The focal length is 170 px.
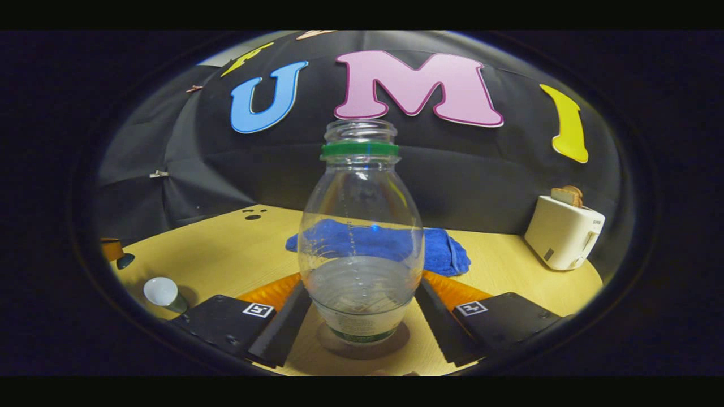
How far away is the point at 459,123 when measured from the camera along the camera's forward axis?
0.274m

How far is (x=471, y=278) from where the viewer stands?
221mm

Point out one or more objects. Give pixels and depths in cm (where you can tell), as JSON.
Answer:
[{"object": "teacup", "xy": [162, 292]}, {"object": "white toaster", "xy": [563, 231]}, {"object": "lid", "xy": [124, 260]}, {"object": "round coaster", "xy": [362, 342]}, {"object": "blue towel", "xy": [447, 249], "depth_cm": 29.4}]

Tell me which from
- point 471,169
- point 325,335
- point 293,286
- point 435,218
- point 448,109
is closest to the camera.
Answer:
point 293,286

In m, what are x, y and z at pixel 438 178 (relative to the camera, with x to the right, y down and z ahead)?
(0.183, -0.104, 0.372)

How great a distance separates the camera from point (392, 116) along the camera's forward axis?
31.4cm

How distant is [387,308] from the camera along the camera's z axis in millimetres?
81

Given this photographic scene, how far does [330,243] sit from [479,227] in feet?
1.585

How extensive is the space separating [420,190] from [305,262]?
1.236 feet

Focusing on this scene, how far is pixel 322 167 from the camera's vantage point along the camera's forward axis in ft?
1.424

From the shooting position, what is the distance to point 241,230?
0.371m

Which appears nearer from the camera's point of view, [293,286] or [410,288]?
[410,288]

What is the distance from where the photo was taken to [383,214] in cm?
7.8

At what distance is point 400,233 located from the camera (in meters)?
0.080

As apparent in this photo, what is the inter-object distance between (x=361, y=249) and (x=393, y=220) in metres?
0.021

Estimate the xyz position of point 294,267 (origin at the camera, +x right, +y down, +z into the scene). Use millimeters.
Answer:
(-114, 95, 259)

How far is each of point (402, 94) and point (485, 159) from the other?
25.8cm

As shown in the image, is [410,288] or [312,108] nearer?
[410,288]
